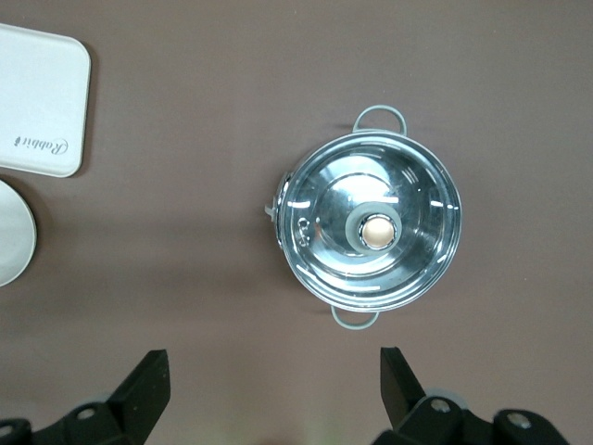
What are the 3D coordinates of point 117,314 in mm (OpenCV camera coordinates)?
(-322, 161, 632)

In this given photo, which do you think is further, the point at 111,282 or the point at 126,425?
the point at 111,282

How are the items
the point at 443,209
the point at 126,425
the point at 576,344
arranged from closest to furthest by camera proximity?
the point at 126,425 → the point at 443,209 → the point at 576,344

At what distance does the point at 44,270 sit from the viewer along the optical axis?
0.62 m

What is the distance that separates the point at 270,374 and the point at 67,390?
37.5 centimetres

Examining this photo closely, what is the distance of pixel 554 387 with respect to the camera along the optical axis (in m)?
0.65

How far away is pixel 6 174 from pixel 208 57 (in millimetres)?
393

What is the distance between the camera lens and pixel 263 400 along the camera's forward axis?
2.142 feet

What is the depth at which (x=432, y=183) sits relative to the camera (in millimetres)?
488

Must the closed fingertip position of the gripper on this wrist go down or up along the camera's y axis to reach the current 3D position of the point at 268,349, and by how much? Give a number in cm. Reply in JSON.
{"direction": "down", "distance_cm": 16.4}

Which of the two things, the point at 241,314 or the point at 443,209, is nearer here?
the point at 443,209

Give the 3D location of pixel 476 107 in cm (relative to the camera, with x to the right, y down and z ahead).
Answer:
(29.0, -19.1, 58.1)

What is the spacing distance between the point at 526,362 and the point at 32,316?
890 millimetres

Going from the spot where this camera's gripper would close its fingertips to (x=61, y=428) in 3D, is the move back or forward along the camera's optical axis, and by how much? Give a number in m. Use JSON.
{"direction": "back", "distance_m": 0.065}

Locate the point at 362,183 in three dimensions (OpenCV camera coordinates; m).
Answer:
(0.101, -0.065, 0.568)

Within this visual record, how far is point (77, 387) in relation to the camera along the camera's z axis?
2.134ft

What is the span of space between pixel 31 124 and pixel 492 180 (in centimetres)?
76.9

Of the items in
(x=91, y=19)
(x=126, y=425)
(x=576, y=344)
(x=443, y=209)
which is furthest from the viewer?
(x=576, y=344)

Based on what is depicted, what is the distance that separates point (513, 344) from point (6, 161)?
3.052 ft

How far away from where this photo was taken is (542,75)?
0.57m

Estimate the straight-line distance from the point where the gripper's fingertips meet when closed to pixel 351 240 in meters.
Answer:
0.29

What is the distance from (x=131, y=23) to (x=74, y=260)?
40.7 centimetres

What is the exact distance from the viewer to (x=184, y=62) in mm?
574

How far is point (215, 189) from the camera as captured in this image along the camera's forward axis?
60.2 cm

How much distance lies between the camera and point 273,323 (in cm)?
63.3

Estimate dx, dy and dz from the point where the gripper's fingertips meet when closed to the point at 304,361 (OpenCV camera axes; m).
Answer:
(0.021, 0.186, 0.478)
